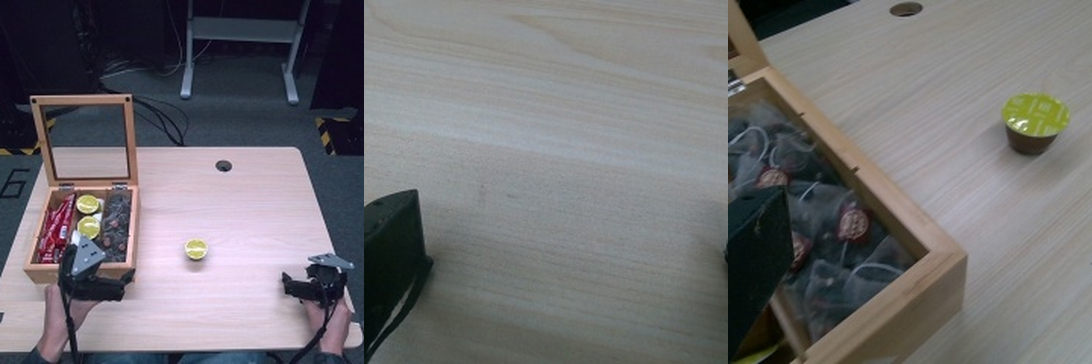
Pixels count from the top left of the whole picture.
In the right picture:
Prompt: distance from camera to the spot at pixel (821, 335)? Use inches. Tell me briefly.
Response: Maybe 6.2 inches.

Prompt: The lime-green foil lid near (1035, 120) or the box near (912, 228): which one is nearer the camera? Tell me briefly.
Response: The box sits closer.

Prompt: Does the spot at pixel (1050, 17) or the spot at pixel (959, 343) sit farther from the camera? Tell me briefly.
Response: The spot at pixel (1050, 17) is the more distant one.

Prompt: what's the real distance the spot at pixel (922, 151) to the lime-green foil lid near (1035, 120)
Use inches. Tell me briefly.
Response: Just about 3.9 inches.

